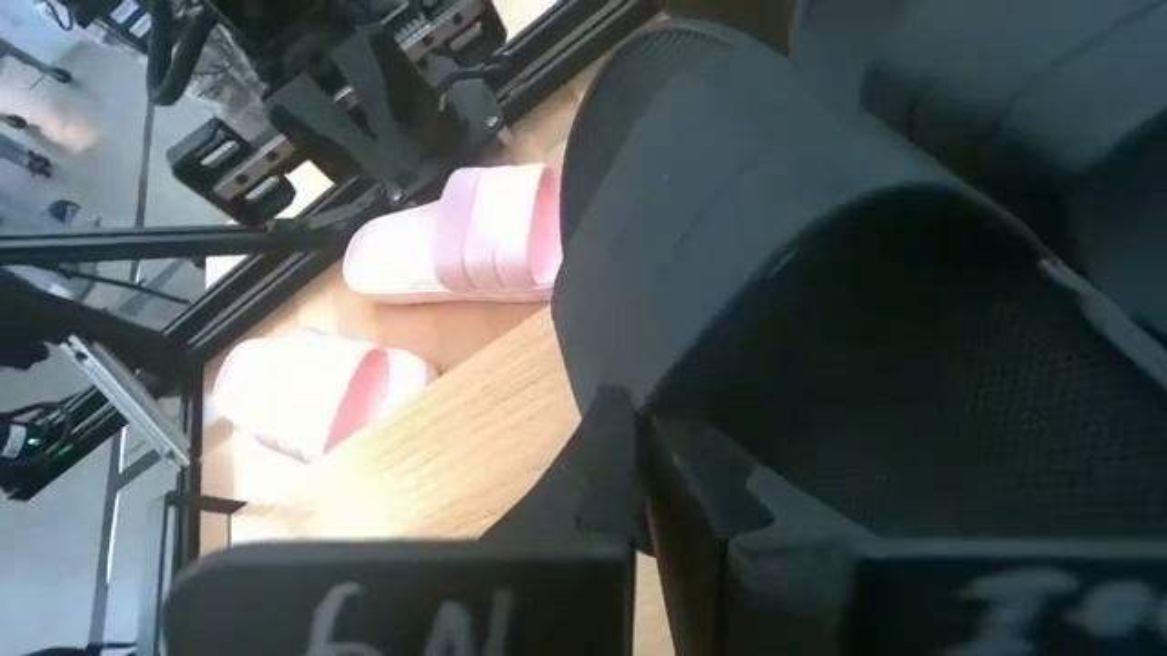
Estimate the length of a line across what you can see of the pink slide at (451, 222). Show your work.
Real span ≈ 8.7 cm
Endpoints: (450, 180), (453, 300)
Apparent span = √((453 − 450)² + (300 − 180)²) = 120 px
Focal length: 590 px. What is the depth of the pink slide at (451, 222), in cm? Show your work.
Distance = focal length × real span ÷ apparent span = 590 × 8.7 ÷ 120 = 42.8 cm
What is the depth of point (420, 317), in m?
0.48
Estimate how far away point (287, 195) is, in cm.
33.9
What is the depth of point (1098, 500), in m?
0.10
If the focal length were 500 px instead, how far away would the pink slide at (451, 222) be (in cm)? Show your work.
Distance = focal length × real span ÷ apparent span = 500 × 8.7 ÷ 120 = 36.2 cm
